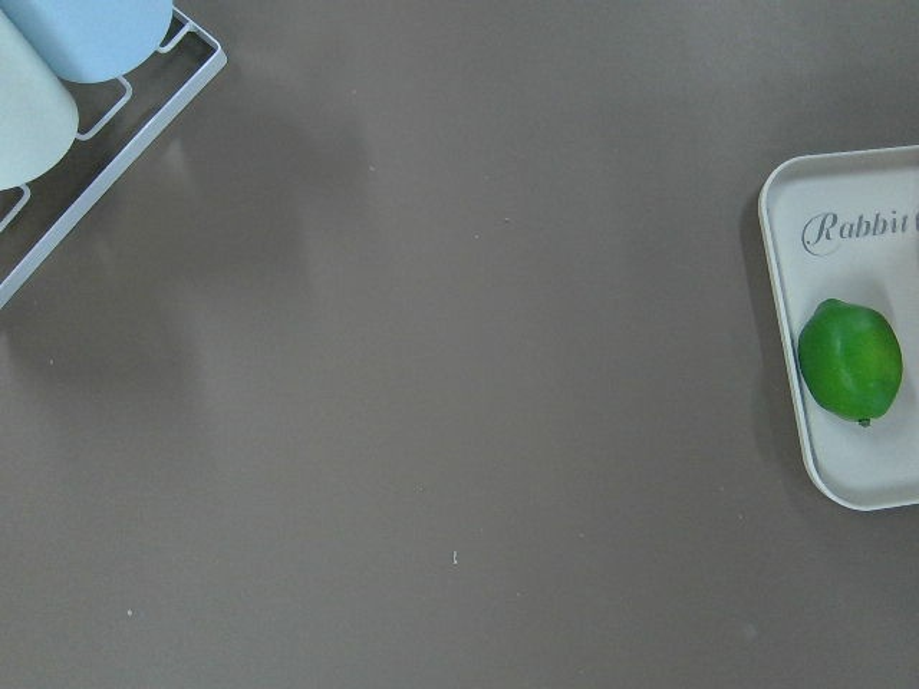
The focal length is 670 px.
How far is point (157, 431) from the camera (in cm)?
39.0
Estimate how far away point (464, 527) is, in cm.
39.2
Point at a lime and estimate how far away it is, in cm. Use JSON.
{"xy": [849, 361], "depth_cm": 37.0}
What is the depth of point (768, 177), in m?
0.427
